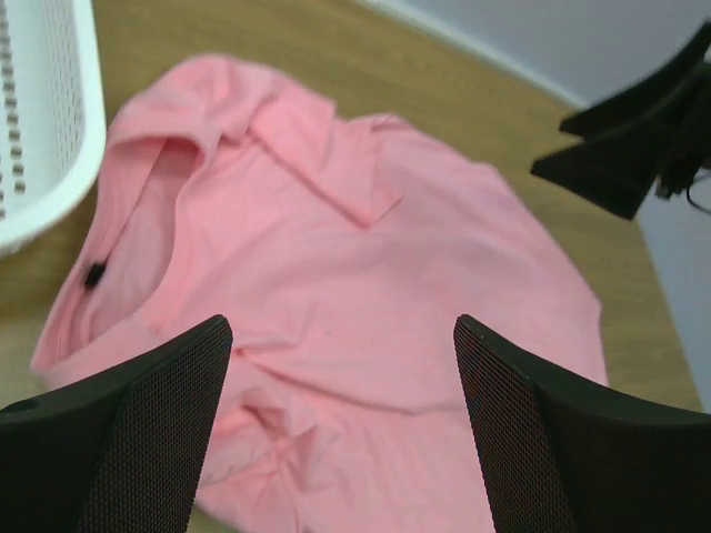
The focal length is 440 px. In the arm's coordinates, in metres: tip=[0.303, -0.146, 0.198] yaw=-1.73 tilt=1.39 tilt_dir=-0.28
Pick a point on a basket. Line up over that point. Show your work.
Basket: at (52, 122)
Going straight down, the gripper lands at: (208, 401)
Offset right in the image ~ -0.127 m
Offset up in the image ~ 0.156 m
Image right, in the arm's axes = (cos(yaw), sin(yaw)) = (cos(-1.73), sin(-1.73)) = (-0.159, -0.987)
Image up, in the arm's axes = (-sin(yaw), cos(yaw)) = (0.987, -0.159)
Move = offset right * image right + offset up * image up = -0.127 * (-0.159, -0.987) + 0.156 * (0.987, -0.159) = (0.174, 0.101) m
Target = tip + move = (0.303, -0.146) + (0.174, 0.101) = (0.477, -0.045) m
Distance to move = sqrt(0.174**2 + 0.101**2) = 0.201 m
Lined up before moving (within 0.02 m)? 0.201 >= 0.02, so no
